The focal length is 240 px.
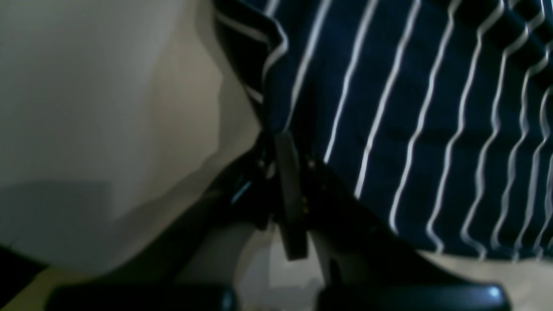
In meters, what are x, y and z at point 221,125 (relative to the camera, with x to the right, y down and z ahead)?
(-0.028, -0.015, 0.109)

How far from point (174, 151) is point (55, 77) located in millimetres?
53

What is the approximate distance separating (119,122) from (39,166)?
0.034m

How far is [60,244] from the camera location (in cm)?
9.4

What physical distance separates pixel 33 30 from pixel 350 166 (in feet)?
0.509

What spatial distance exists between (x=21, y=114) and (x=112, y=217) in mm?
52

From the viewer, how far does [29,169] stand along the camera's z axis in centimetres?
9.0

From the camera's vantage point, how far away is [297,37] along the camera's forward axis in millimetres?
119

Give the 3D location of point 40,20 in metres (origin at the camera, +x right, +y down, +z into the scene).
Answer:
(-0.094, -0.054, 0.089)

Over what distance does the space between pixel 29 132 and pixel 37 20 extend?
44 millimetres

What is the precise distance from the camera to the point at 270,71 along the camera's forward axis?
0.110 metres

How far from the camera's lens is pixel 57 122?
0.092 metres

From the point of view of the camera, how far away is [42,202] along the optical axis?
92mm

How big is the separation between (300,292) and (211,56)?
129 millimetres

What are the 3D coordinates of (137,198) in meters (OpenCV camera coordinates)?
(-0.061, 0.017, 0.100)

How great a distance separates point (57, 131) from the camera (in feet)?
0.301

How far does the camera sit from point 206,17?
0.351 ft

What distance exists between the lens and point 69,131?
0.093 m
